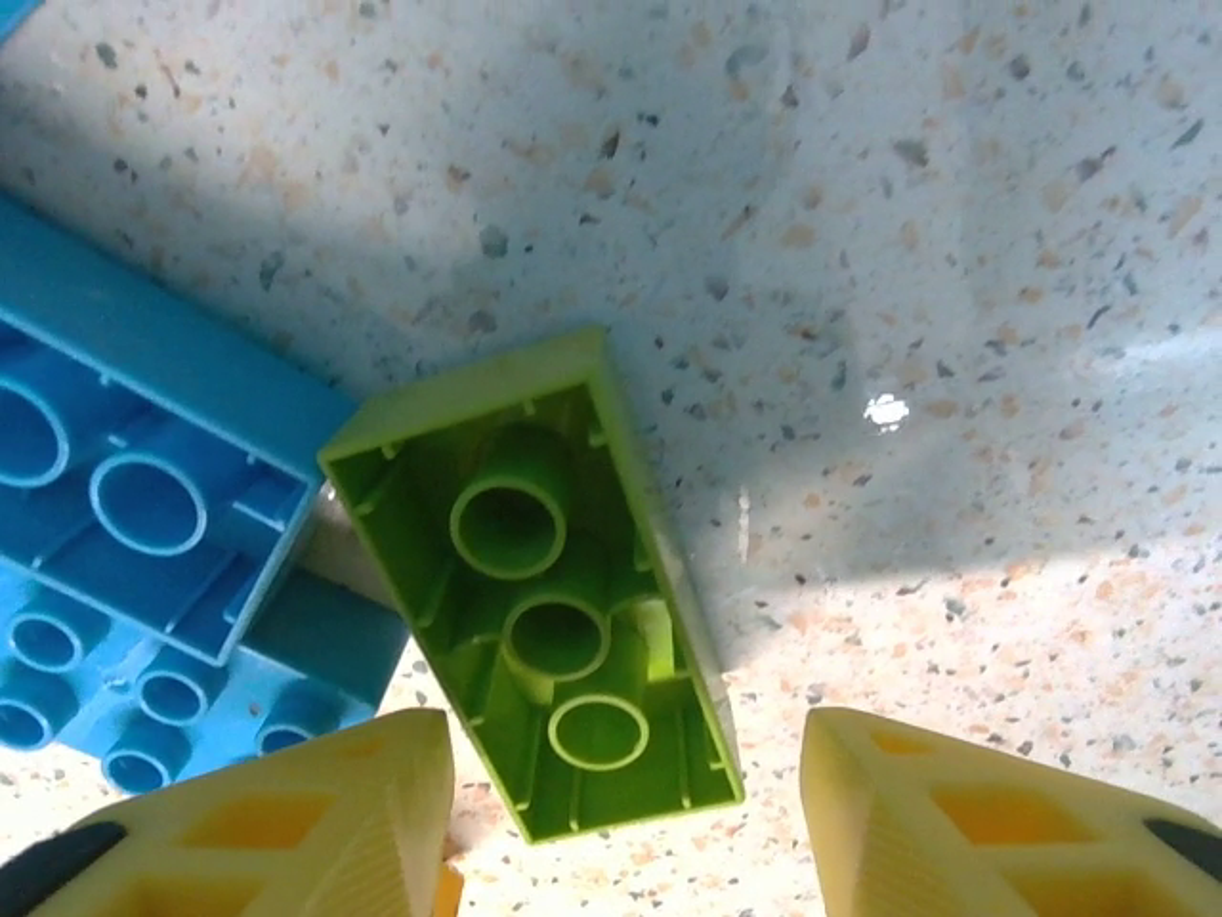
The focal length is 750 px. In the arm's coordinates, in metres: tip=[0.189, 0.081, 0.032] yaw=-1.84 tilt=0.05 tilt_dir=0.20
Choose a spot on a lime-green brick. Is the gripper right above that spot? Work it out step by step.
Lime-green brick: at (545, 583)
Spot straight below the gripper: (625, 716)
Gap right in the image ≈ -0.010 m
Gap up in the image ≈ 0.020 m
Image right, in the arm's axes = (cos(yaw), sin(yaw)) = (cos(-1.84), sin(-1.84)) = (-0.266, -0.964)
Image up, in the arm's axes = (-sin(yaw), cos(yaw)) = (0.964, -0.266)
Move = gap right × image right + gap up × image up = -0.010 × (-0.266, -0.964) + 0.020 × (0.964, -0.266) = (0.022, 0.004) m
Target = tip + move = (0.189, 0.081) + (0.022, 0.004) = (0.211, 0.085) m
Distance to move = √(0.022² + 0.004²) = 0.022 m
Lined up (within 0.02 m)? 0.022 ≥ 0.02, so no
